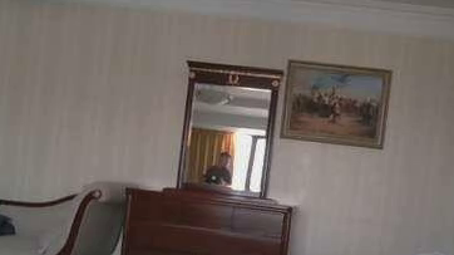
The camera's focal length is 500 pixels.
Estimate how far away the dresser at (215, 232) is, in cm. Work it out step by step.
True size ≈ 110.1 cm
Edges: (124, 222), (287, 241)
Apparent size = √((287 - 124)² + (241 - 222)²) = 164 px
Distance from the camera = focal length × true size / apparent size = 500 × 110.1 / 164 = 335.7 cm
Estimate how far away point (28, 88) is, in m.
3.780
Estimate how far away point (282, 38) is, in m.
3.699
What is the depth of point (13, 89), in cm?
378.5
